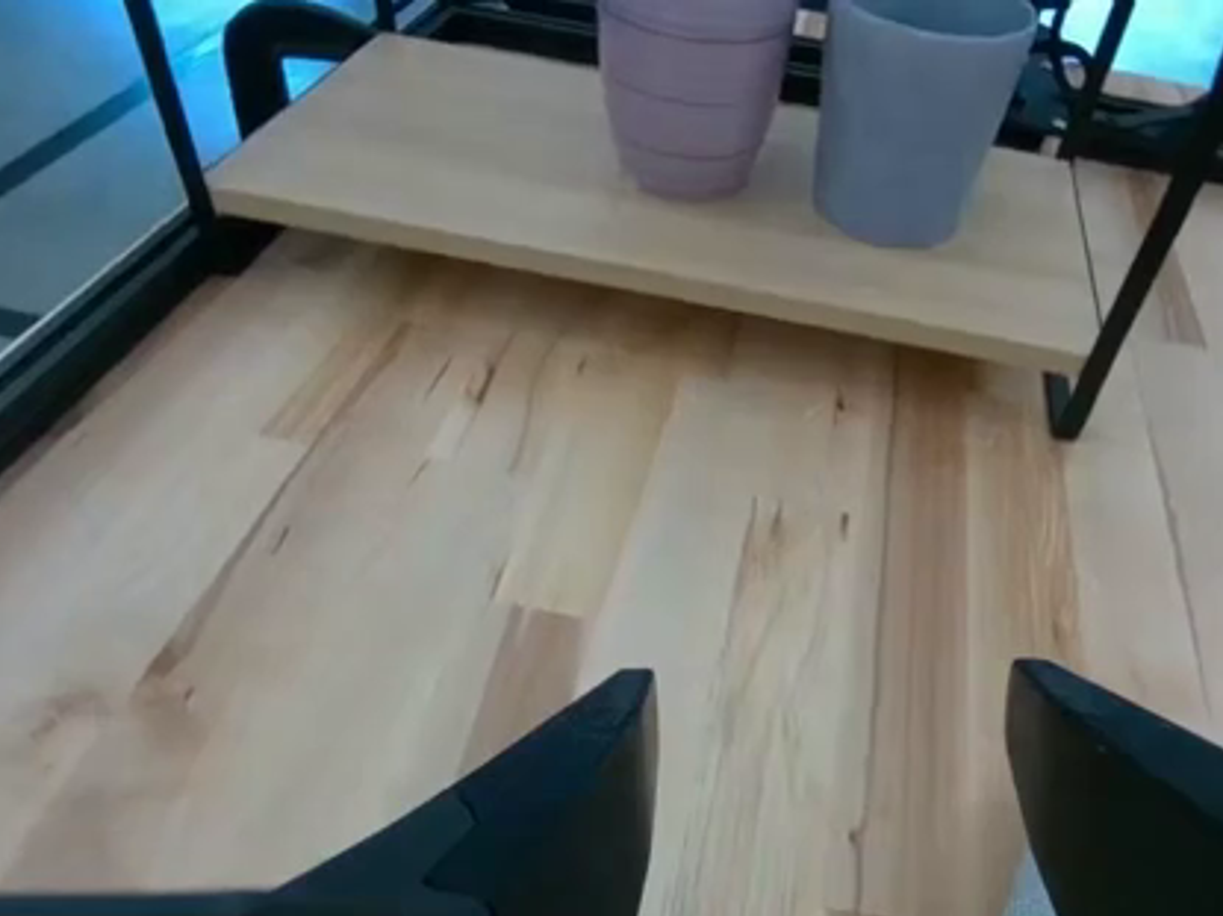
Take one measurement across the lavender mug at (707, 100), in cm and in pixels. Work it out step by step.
Physical size ≈ 7.6 cm
Opposite edges: (605, 100), (776, 100)
Size in pixels = 776 - 605 = 171 px
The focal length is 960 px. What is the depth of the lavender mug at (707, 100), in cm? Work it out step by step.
Depth = focal length × physical size / size in pixels = 960 × 7.6 / 171 = 42.7 cm
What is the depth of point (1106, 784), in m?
0.082
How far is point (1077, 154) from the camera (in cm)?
65.4
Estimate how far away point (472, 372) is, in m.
0.419
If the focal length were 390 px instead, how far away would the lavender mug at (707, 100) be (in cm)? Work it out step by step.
Depth = focal length × physical size / size in pixels = 390 × 7.6 / 171 = 17.3 cm
